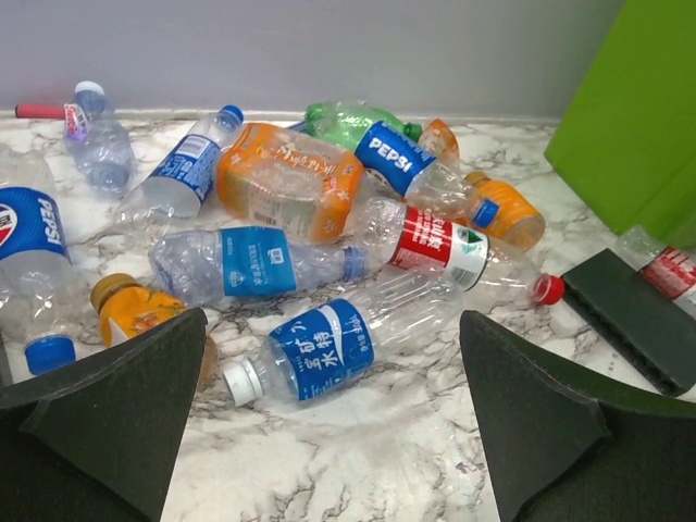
> What translation, in millimetres, carries the fingertip point onto the bottle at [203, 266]? Express it along the camera axes: x right, y down, z forward.
(-122, -18, 222)
> Could you estimate the x, y, z coordinates of the blue label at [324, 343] relative to the camera? I'd like them in millimetres, and the axes are x right, y down, z forward.
(-21, 59, 328)
